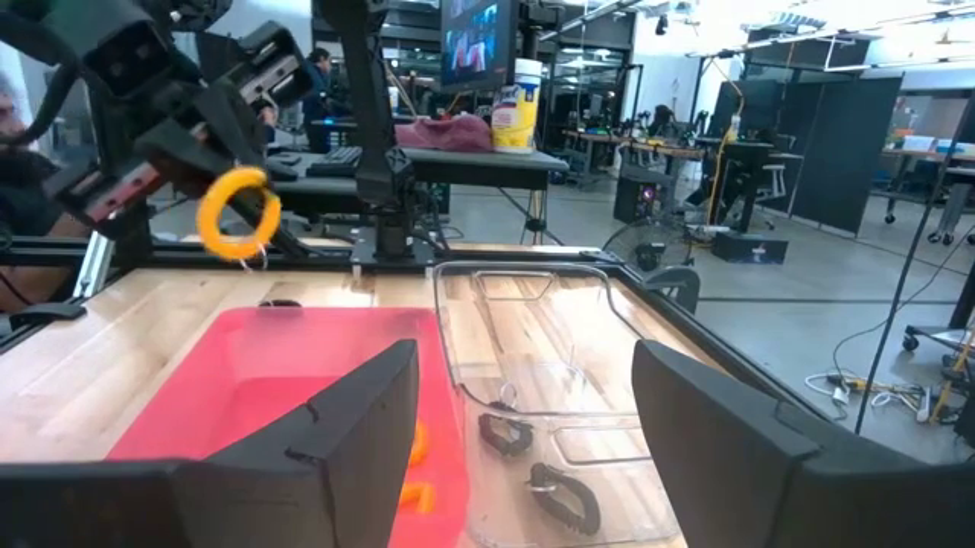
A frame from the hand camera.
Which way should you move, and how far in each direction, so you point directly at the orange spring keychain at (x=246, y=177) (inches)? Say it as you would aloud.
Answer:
Left: six inches, up: zero inches.
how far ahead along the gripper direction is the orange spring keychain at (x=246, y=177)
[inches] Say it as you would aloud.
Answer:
Eight inches.
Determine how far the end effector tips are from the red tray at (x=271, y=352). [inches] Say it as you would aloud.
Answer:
Fifteen inches.
